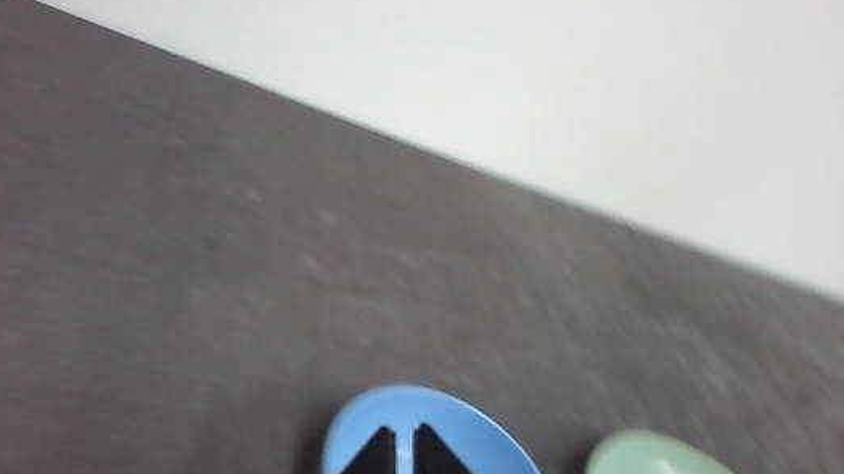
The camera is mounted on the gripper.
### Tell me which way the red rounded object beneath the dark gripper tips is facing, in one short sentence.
The rounded object beneath the gripper tips is blue, not red, and its open side appears to face up.

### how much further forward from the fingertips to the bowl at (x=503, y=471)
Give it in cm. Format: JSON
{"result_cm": 24.9}

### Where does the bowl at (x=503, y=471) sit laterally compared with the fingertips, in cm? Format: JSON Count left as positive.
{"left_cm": -5.5}

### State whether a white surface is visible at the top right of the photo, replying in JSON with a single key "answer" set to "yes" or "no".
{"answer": "yes"}

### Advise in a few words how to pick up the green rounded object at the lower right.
Grip its rim gently.

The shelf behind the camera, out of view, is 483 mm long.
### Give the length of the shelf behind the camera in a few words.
483 mm

